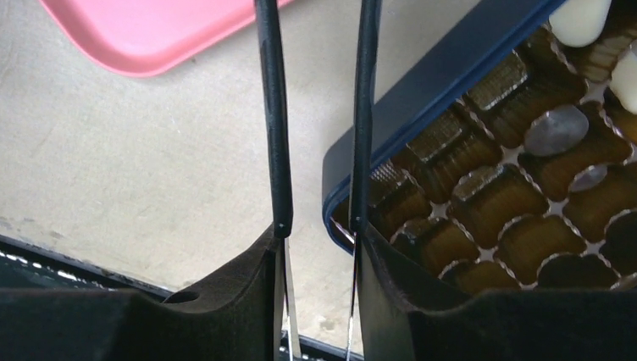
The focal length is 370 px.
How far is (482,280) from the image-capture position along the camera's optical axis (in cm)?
24.2

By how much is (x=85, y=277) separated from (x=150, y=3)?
8.50 inches

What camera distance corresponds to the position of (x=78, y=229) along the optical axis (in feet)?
0.872

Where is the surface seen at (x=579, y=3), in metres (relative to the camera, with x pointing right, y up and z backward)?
(0.117, 0.079, -0.162)

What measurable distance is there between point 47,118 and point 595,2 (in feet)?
0.971

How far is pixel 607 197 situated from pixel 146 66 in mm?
268

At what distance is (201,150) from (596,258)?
26.2 cm

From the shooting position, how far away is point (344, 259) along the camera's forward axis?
0.278 m

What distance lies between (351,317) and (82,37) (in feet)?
0.874

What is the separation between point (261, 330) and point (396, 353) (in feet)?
0.108

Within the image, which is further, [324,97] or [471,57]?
[324,97]

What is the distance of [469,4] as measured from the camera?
189 mm

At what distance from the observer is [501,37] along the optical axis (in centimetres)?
14.7

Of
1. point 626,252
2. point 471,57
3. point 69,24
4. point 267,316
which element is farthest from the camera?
point 626,252

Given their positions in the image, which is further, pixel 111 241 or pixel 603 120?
pixel 111 241

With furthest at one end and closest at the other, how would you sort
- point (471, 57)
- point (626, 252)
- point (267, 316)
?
point (626, 252) > point (471, 57) > point (267, 316)

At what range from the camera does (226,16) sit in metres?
0.190

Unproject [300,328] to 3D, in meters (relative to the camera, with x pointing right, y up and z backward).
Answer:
(-0.016, -0.129, -0.319)

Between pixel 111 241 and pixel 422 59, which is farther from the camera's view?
pixel 111 241

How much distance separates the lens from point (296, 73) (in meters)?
0.208

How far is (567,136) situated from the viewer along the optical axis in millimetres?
192

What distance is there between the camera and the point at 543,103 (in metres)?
0.177

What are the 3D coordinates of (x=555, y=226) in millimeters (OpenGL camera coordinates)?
(145, -28, -221)
